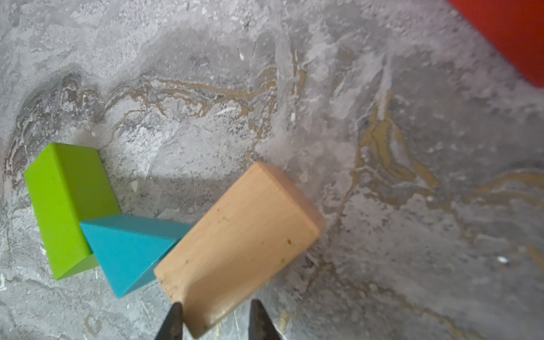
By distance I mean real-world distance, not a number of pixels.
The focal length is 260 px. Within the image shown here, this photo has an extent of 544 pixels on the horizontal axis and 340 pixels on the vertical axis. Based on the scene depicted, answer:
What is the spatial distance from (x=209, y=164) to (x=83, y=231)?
2.60 inches

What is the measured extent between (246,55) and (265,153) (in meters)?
0.044

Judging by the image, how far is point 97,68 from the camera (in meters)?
0.148

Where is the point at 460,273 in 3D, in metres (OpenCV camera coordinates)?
(0.060, 0.032, 0.102)

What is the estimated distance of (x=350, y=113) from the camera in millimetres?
111

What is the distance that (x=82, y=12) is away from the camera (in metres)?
0.154

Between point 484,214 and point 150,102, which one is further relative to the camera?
point 150,102

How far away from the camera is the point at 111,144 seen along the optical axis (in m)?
0.142

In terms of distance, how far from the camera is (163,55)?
0.136m

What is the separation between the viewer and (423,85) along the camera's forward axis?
10.6cm

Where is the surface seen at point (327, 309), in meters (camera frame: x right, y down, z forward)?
(0.020, 0.051, 0.111)

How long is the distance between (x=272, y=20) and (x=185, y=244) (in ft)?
0.323

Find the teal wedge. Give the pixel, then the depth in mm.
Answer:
(131, 249), 101 mm

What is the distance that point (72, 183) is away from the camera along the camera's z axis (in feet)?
0.381

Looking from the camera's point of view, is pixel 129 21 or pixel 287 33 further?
pixel 129 21

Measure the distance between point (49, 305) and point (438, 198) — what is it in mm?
227

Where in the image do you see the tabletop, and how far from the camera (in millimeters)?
(386, 58), 109 millimeters

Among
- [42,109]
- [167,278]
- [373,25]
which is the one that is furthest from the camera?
[42,109]

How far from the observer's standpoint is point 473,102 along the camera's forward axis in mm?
103
